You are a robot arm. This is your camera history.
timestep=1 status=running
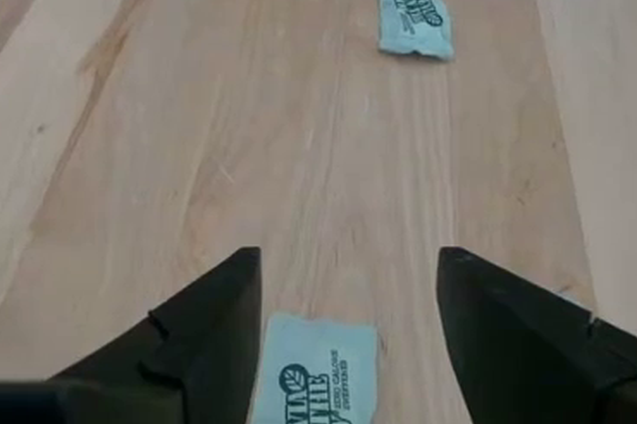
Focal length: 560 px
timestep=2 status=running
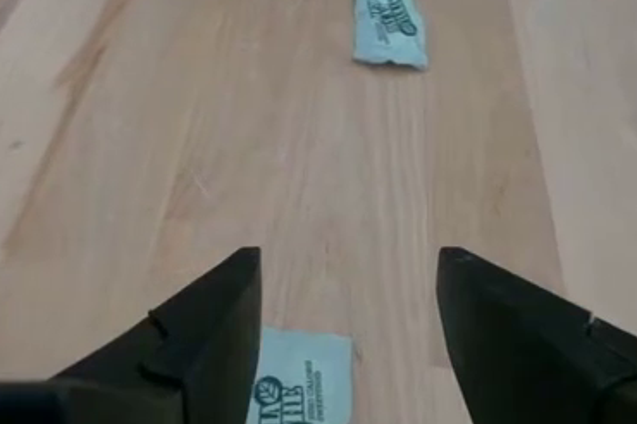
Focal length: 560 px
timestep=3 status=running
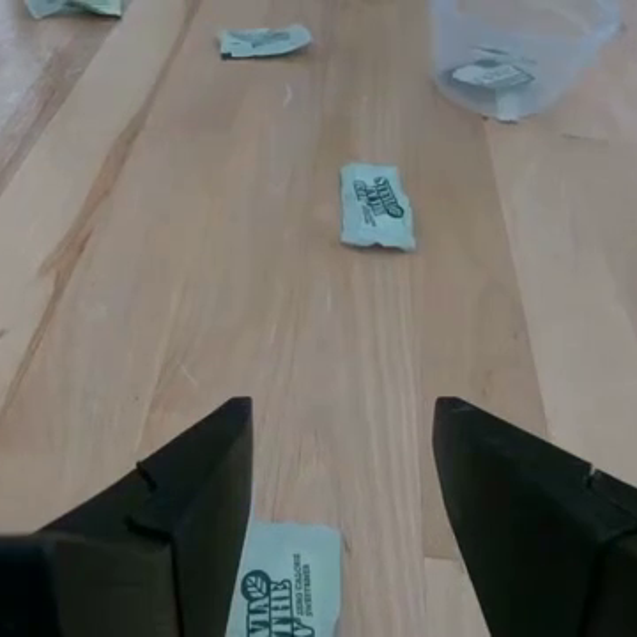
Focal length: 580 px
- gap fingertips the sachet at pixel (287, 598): 8.6cm
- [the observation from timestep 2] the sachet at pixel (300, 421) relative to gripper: 0.8cm to the left, 6.9cm down, 3.3cm forward
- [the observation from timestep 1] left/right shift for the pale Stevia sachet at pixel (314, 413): 0.4cm to the left
